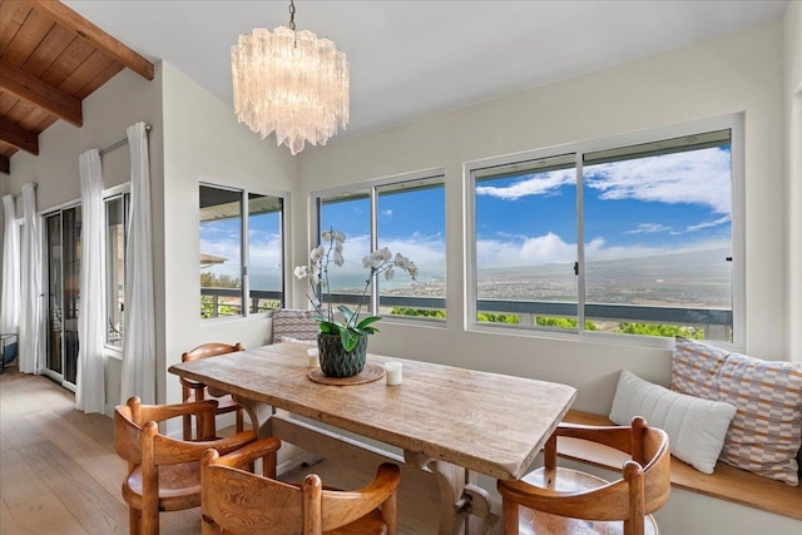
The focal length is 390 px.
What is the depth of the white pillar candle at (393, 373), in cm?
176.0
